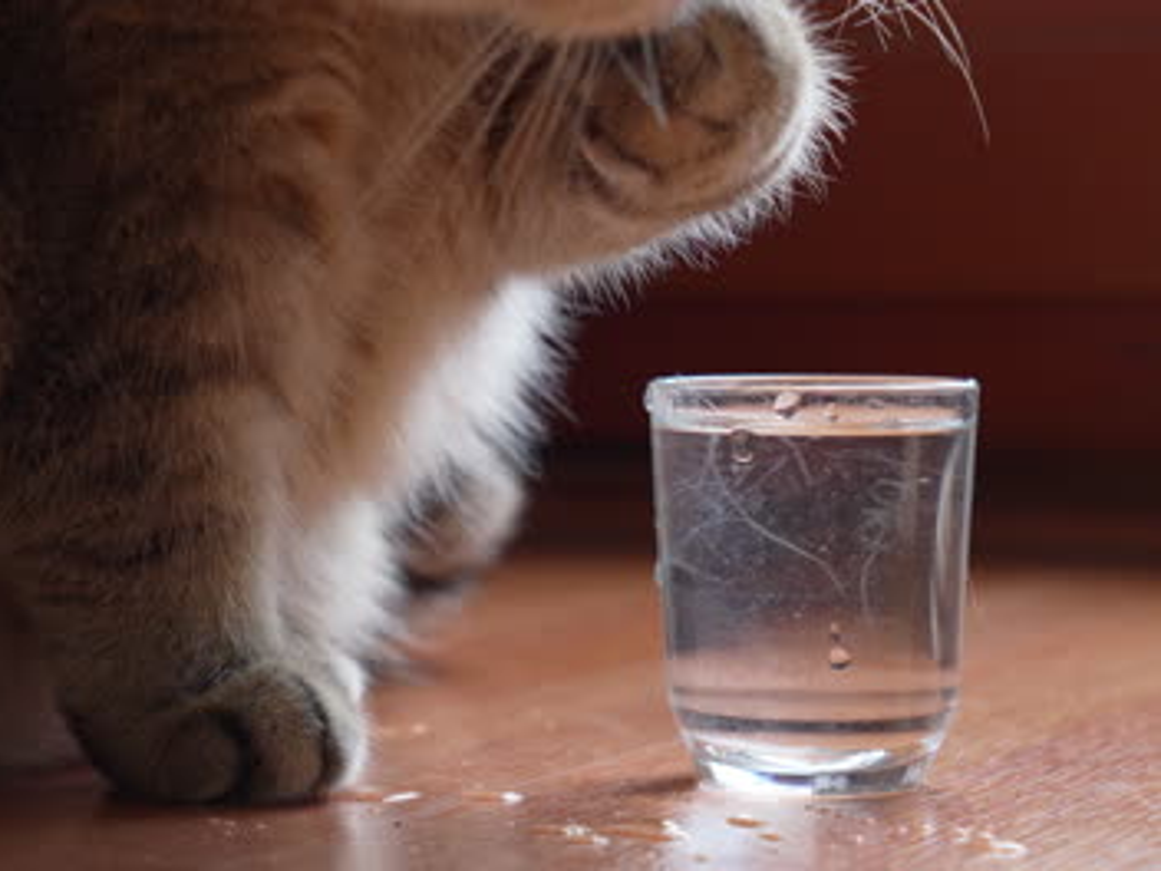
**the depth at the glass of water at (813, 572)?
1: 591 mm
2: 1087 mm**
1

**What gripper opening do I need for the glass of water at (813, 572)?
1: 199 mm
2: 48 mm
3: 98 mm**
2

